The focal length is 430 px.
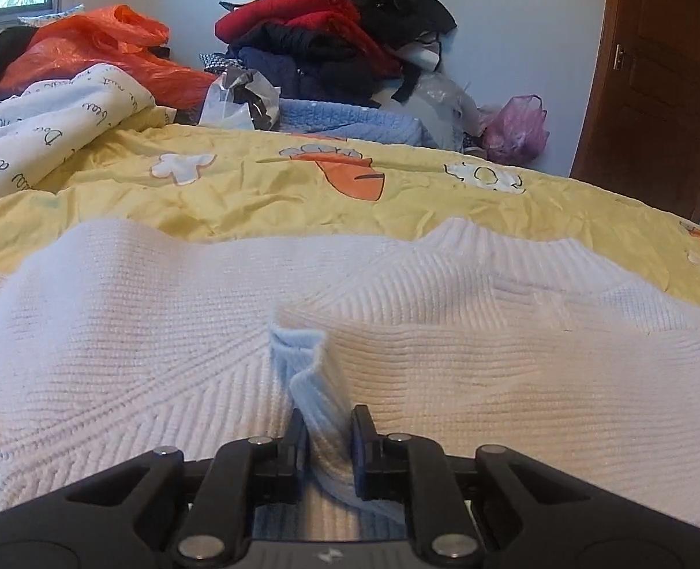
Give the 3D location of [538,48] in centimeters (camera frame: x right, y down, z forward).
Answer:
(93.2, -117.7, 175.3)

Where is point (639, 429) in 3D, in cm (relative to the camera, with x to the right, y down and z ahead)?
(12.7, 6.0, 14.9)

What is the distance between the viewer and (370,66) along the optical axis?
4.647 feet

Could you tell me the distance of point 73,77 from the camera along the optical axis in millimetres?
546

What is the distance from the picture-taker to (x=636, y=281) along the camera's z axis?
0.27 m

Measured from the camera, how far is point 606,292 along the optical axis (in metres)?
0.27

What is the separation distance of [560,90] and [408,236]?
2.06 metres

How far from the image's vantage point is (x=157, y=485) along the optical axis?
0.233 ft

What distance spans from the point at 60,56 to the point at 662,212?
1033mm

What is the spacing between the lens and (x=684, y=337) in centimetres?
22.2

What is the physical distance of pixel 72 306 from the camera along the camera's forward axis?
6.82 inches

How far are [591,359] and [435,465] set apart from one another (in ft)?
0.51

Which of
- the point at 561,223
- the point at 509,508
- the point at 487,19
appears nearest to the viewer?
the point at 509,508

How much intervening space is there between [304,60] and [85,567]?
149.0 cm

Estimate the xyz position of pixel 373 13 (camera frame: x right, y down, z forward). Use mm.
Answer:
(102, -1047, 1427)

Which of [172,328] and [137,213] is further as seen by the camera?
[137,213]

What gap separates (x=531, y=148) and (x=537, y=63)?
499 mm

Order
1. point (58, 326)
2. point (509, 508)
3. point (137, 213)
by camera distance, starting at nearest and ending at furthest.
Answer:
point (509, 508)
point (58, 326)
point (137, 213)

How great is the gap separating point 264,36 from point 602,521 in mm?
1609

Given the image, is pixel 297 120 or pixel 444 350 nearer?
pixel 444 350

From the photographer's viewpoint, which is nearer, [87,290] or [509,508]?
[509,508]

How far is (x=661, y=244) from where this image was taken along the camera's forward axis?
406 millimetres

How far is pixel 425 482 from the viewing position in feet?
0.26
